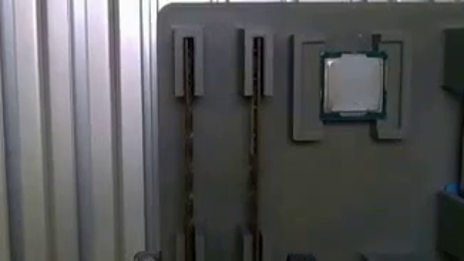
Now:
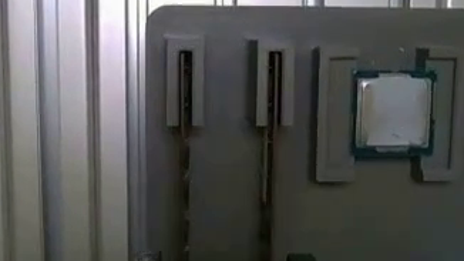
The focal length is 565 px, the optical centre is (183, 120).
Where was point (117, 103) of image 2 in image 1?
[134, 86]
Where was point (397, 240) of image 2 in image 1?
[360, 188]
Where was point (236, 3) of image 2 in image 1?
[228, 0]
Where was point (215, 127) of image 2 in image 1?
[213, 99]
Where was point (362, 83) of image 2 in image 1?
[328, 62]
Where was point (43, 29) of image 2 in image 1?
[75, 23]
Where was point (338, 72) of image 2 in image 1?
[309, 53]
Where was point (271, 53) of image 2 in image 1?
[255, 38]
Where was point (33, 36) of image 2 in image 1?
[67, 29]
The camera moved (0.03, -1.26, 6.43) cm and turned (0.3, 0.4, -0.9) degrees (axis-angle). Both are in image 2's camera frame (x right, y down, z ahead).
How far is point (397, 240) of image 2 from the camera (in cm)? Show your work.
Match in image 1: (360, 188)
Lens distortion: small
With the camera's turn undone = (360, 188) rotated by (-0.3, -0.4, 0.9) degrees = (355, 194)
Parallax in y = 194 - 240 = -46 px
Pixels from centre = 194 - 120 = 74 px
Depth = (focal length * move down - pixels from centre * move ahead) / parallax = (565 * (-1.26) - 74 * 6.43) / (-46) = (-711.9 - 475.82) / (-46) = -1187.72 / (-46) = 25.8 cm
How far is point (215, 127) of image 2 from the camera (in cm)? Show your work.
Match in image 1: (213, 99)
Lens distortion: small
With the camera's turn undone = (213, 99) rotated by (-0.3, -0.4, 0.9) degrees = (209, 102)
Parallax in y = 102 - 127 = -25 px
Pixels from centre = 102 - 120 = -18 px
Depth = (focal length * move down - pixels from centre * move ahead) / parallax = (565 * (-1.26) - (-18) * 6.43) / (-25) = (-711.9 - (-115.74)) / (-25) = -596.16 / (-25) = 23.8 cm
